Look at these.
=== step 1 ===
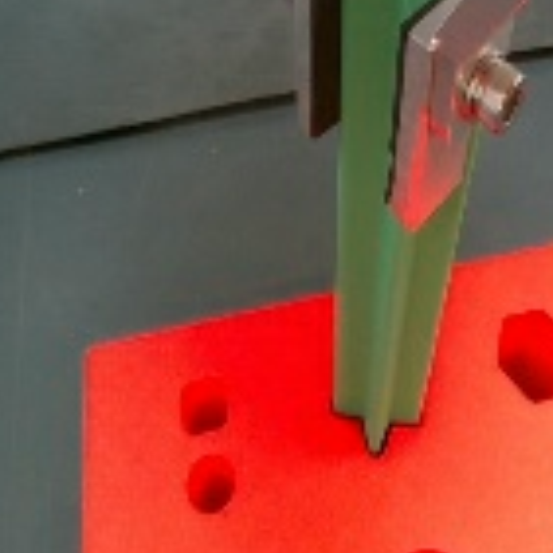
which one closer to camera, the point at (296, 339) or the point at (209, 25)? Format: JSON {"estimate": "point at (296, 339)"}
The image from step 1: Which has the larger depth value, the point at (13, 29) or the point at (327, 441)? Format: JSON {"estimate": "point at (13, 29)"}
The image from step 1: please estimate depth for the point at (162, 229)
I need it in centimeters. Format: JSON {"estimate_cm": 35.6}
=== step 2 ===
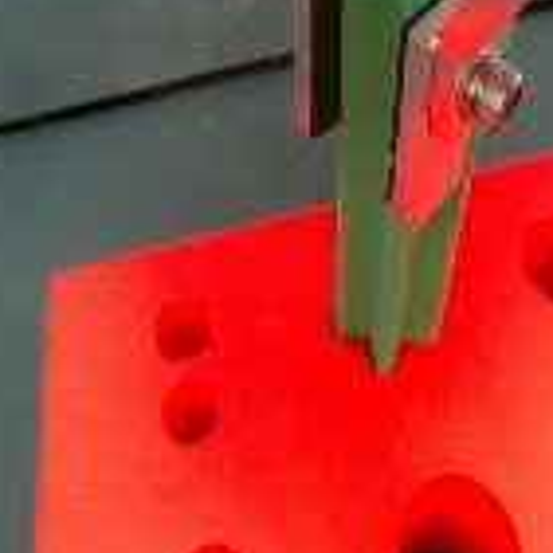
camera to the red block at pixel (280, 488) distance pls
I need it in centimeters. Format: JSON {"estimate_cm": 18.3}
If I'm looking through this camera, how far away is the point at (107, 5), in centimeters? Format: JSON {"estimate_cm": 34.5}
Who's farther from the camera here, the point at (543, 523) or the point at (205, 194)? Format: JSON {"estimate": "point at (205, 194)"}
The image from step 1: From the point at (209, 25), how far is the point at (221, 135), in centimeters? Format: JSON {"estimate_cm": 5.1}
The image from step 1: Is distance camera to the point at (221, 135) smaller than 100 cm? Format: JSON {"estimate": true}
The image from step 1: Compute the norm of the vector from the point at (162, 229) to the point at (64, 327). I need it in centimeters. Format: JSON {"estimate_cm": 6.6}
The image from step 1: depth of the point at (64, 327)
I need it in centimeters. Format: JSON {"estimate_cm": 32.9}
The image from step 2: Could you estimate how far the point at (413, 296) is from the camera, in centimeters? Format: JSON {"estimate_cm": 18.4}
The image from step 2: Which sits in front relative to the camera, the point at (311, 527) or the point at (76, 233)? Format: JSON {"estimate": "point at (311, 527)"}
